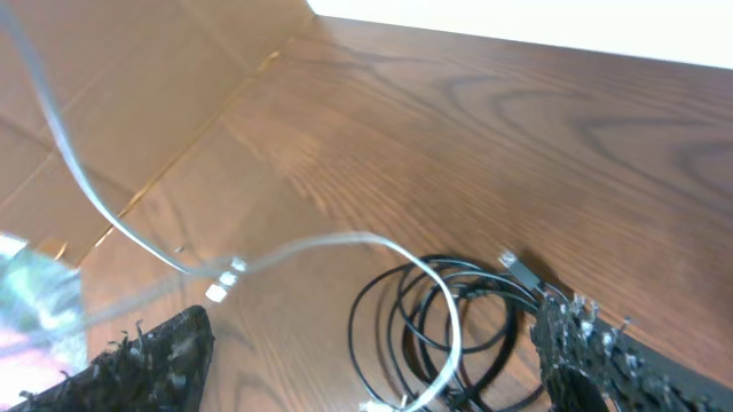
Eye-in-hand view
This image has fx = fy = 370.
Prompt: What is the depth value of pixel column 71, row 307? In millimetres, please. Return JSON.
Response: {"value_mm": 871}

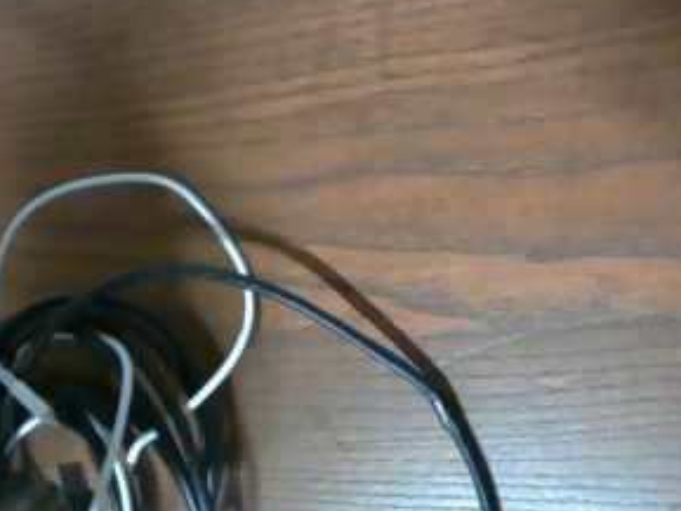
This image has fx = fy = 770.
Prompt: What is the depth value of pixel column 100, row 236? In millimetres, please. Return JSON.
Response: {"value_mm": 306}

